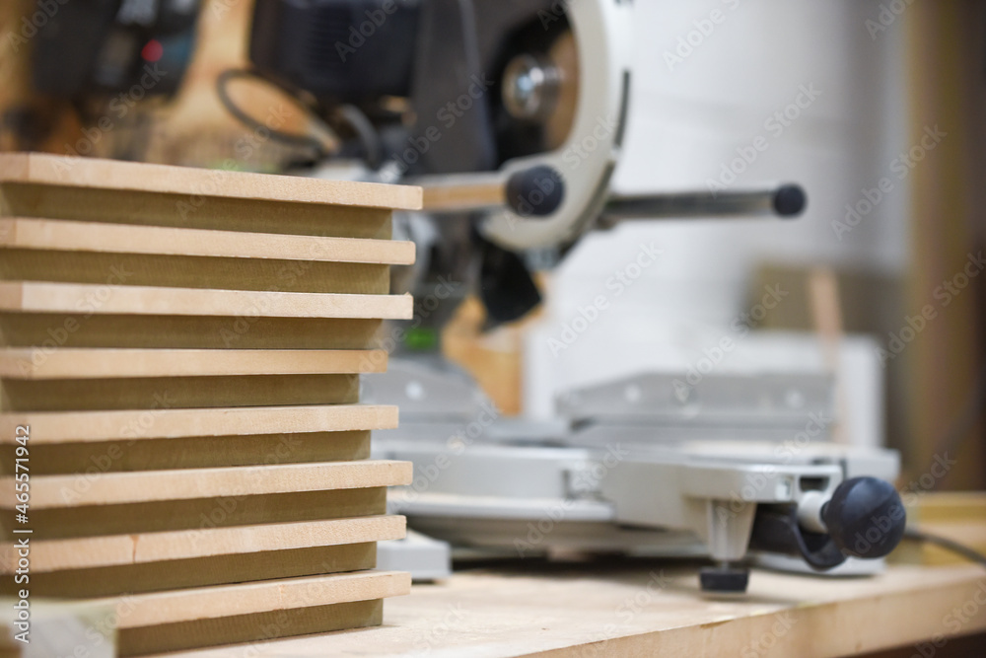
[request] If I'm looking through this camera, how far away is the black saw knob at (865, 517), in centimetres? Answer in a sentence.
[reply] Along the camera's viewing axis, the black saw knob at (865, 517) is 93.5 centimetres out.
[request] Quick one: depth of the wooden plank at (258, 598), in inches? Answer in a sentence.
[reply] Along the camera's viewing axis, the wooden plank at (258, 598) is 34.3 inches out.
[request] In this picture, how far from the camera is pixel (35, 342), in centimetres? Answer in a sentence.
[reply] The camera sees pixel (35, 342) at a depth of 84.2 centimetres.
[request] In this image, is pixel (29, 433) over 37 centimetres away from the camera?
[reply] yes
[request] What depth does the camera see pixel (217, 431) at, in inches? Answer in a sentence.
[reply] Along the camera's viewing axis, pixel (217, 431) is 34.2 inches out.
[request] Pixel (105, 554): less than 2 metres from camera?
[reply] yes
